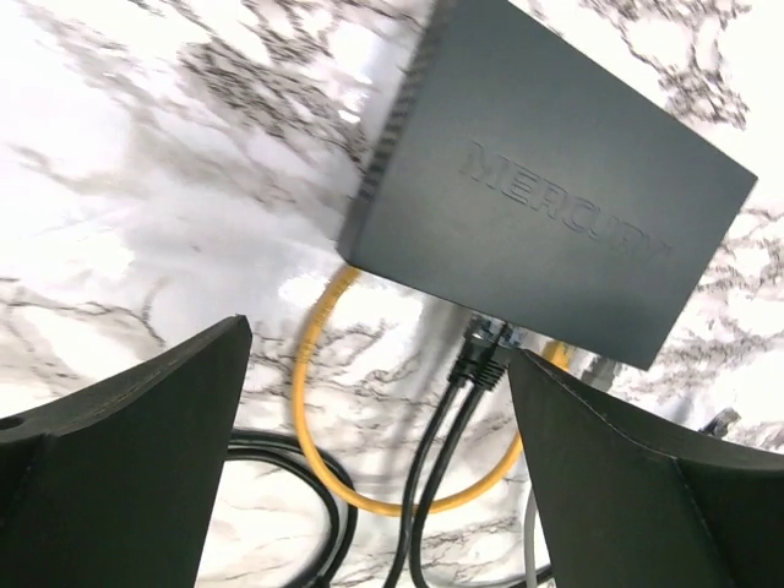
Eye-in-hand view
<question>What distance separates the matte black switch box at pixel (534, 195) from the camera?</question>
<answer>17.8 cm, roughly.</answer>
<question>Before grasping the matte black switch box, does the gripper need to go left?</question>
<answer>No</answer>
